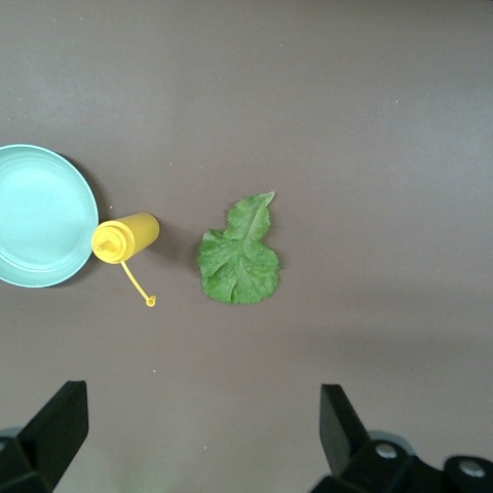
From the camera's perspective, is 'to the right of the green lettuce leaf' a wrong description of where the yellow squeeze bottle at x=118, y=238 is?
yes
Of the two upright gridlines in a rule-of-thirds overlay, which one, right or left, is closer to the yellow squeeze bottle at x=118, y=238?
left
